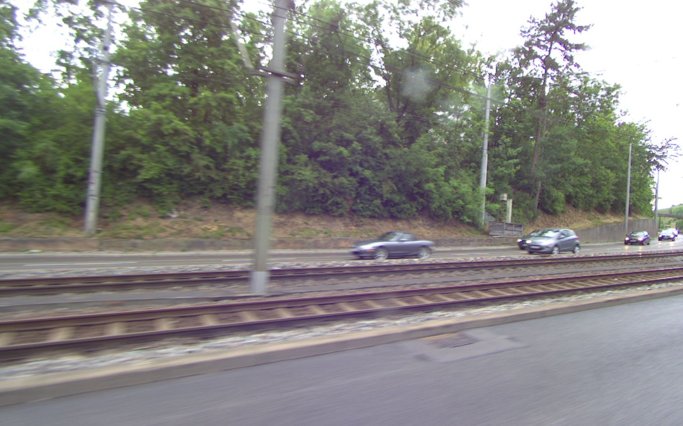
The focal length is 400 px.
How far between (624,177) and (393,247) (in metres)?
45.8

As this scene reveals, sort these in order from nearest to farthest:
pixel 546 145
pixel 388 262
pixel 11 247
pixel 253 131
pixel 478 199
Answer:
pixel 388 262 → pixel 11 247 → pixel 253 131 → pixel 478 199 → pixel 546 145

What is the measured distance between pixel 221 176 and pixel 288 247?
16.4 feet

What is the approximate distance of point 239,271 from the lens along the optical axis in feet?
36.8

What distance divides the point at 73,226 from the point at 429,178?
64.7 feet

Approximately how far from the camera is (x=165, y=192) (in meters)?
19.7

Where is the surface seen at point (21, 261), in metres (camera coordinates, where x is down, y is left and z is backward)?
(1.42, 9.54, -12.22)

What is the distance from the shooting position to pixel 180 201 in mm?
20147

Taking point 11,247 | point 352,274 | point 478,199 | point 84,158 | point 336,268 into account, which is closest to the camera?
point 352,274

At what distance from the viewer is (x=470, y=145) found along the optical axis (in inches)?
1359

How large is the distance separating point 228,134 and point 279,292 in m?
13.5

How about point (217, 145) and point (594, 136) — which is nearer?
point (217, 145)

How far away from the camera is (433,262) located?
1469 cm

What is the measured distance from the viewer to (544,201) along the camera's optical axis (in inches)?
1458

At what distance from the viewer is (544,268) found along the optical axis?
13.6 meters

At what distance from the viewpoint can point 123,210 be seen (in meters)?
18.7

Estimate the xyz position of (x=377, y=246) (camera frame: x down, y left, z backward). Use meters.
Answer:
(1.35, -1.54, -16.57)

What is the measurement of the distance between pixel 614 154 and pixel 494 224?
3194 cm

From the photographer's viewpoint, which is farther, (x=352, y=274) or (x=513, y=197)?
(x=513, y=197)

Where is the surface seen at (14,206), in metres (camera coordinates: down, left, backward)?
(-0.25, 13.60, -17.12)

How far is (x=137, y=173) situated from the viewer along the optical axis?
59.8ft

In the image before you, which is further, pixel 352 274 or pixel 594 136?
pixel 594 136

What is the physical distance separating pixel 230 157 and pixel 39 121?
801 centimetres
